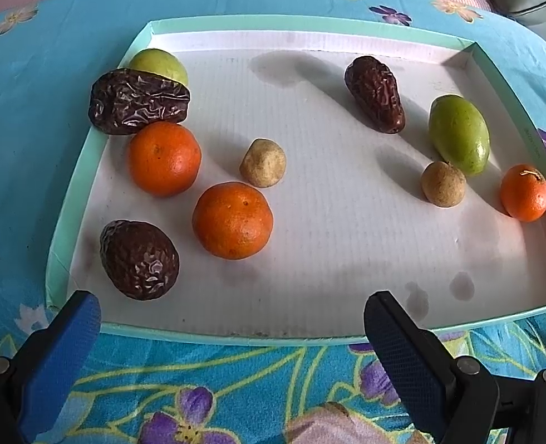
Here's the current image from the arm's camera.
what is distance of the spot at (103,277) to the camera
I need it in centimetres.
Approx. 15.1 centimetres.
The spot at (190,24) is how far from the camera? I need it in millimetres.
Approx. 227 millimetres.
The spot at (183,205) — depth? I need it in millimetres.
Approx. 174 millimetres.
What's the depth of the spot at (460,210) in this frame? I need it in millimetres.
Approx. 182 millimetres.
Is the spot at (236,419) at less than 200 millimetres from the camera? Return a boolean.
True
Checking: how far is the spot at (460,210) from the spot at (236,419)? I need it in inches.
Approx. 6.4 inches.
